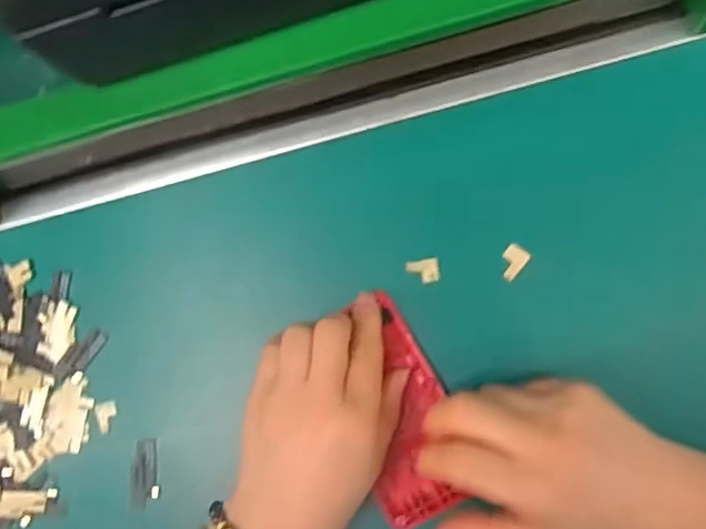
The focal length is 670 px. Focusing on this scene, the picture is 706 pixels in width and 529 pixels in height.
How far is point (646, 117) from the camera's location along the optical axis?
438mm

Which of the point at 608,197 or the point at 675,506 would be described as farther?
the point at 608,197

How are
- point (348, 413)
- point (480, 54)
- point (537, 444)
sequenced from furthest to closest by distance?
point (480, 54), point (348, 413), point (537, 444)

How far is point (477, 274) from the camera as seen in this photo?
47.0 cm

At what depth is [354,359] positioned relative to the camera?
0.348 metres

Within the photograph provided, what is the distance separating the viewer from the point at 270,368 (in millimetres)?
347

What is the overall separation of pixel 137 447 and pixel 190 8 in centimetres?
25.2

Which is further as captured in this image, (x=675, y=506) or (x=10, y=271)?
(x=10, y=271)

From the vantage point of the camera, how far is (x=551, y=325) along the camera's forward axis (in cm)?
47.1

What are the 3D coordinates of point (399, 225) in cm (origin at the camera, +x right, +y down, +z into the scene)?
(3.2, -2.7, 46.8)

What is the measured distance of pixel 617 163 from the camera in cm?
45.0

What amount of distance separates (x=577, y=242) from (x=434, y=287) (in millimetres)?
103

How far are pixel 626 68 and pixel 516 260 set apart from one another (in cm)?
15.7

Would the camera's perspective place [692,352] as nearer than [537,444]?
No

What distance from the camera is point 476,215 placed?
0.465 m

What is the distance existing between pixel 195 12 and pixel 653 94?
0.953 ft

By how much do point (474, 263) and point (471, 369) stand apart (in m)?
0.076

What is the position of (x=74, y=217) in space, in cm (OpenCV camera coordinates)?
(-17.3, -2.9, 42.2)

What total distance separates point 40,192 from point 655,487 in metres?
0.389

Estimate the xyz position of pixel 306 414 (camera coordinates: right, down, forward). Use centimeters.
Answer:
(-2.2, 7.2, 32.4)

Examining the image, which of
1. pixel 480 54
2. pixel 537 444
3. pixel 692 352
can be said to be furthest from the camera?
pixel 692 352

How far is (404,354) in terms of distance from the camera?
375mm

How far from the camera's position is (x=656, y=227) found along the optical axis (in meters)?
0.449
